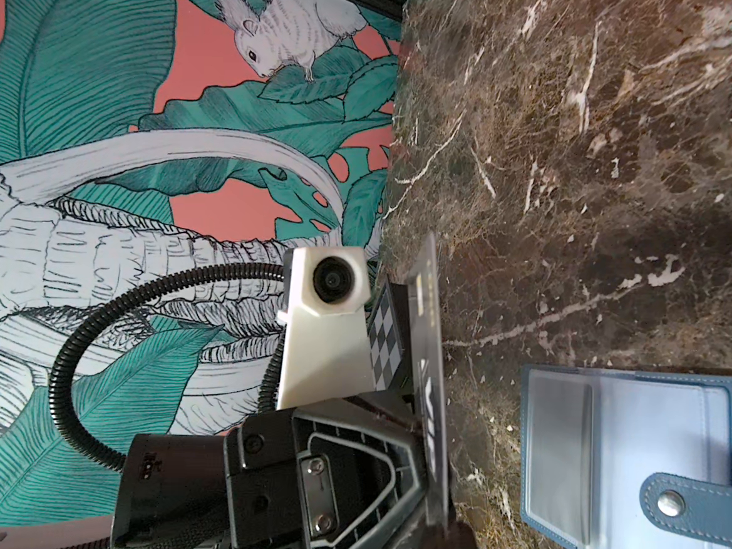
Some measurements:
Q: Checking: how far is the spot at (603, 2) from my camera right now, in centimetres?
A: approx. 27.4 cm
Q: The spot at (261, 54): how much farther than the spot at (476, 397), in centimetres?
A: approx. 38.5 cm
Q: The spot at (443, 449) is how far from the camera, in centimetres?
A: approx. 11.3 cm
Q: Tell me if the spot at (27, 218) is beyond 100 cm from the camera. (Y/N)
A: N
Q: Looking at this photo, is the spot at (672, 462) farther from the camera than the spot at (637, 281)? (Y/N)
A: N
